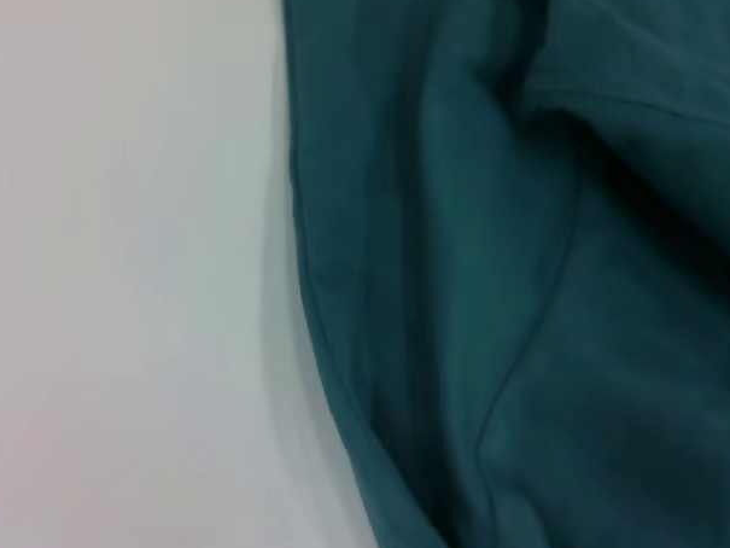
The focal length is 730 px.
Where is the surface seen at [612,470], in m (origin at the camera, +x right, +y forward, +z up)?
(0.071, 0.213, -0.057)

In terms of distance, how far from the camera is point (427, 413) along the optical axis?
200mm

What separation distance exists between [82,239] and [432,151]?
0.10 m

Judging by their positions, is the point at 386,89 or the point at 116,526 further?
the point at 386,89

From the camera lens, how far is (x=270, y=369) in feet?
0.66

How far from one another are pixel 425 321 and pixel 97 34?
131mm

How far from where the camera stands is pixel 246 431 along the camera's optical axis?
19.5cm

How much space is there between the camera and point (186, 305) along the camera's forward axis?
0.20 m

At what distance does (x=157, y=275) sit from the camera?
7.95 inches

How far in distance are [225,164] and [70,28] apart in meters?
0.06

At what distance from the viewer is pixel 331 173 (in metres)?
0.22

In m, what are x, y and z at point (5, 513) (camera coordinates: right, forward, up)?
(-0.083, 0.171, -0.056)

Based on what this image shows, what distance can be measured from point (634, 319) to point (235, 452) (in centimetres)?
12.8

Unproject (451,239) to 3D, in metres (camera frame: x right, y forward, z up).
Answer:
(0.026, 0.216, 0.010)

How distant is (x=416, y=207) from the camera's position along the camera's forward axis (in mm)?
219

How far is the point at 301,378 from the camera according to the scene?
204mm

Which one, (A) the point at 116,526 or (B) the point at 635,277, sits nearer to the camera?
(A) the point at 116,526

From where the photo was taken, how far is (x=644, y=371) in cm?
22.4

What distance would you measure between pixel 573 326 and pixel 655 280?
36 mm

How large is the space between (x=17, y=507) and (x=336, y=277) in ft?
0.32
